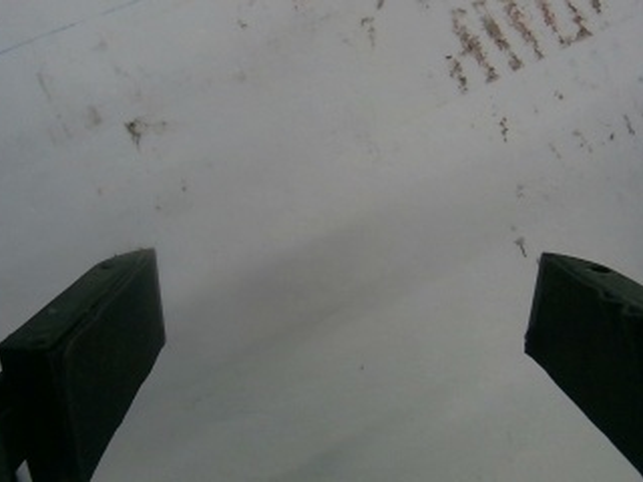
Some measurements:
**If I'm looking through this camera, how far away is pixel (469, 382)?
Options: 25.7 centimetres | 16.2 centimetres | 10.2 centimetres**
16.2 centimetres

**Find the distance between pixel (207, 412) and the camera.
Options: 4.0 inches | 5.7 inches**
5.7 inches

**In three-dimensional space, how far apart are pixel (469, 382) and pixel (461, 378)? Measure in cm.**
0.4 centimetres

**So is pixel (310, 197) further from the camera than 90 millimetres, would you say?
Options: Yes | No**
Yes

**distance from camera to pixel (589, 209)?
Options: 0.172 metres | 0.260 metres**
0.172 metres

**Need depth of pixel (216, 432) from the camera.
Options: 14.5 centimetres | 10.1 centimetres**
14.5 centimetres

